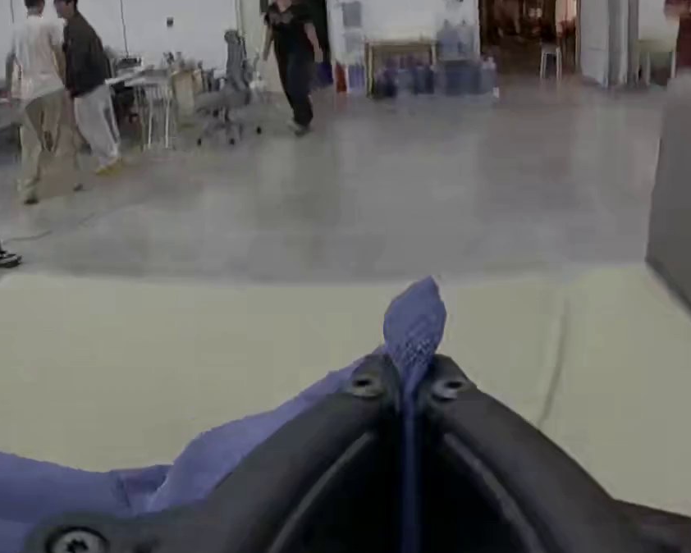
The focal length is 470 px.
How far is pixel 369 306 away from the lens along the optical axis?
108.5 cm

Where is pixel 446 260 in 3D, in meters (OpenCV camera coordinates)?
(0.509, -0.073, 2.331)

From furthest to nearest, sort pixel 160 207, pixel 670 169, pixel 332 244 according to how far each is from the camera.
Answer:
pixel 160 207 > pixel 332 244 > pixel 670 169

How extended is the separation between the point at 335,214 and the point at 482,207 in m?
0.919

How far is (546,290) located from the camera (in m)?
1.030

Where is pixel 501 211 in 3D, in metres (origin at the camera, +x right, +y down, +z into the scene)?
(0.943, -0.377, 2.712)

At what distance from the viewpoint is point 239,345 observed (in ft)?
3.329

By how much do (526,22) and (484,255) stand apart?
222.72 inches

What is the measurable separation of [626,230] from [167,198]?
123.92 inches

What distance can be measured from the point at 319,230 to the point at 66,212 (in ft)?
7.044

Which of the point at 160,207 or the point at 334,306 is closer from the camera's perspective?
the point at 334,306

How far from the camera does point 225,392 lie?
891 millimetres

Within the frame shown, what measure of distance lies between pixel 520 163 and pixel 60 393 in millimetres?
3301

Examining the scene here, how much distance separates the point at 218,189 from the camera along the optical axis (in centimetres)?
347.6

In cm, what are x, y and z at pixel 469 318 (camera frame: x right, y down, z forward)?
(26.5, 9.8, 99.5)

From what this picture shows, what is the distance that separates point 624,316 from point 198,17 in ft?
22.668

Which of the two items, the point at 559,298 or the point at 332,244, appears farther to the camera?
the point at 332,244

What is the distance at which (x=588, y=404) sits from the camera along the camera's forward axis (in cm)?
72.8

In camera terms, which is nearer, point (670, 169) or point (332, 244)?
point (670, 169)

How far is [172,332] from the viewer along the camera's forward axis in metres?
1.068

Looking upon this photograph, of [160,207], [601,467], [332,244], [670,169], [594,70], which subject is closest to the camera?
[601,467]

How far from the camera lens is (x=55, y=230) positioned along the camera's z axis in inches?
119.64

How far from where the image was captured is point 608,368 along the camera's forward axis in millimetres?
784
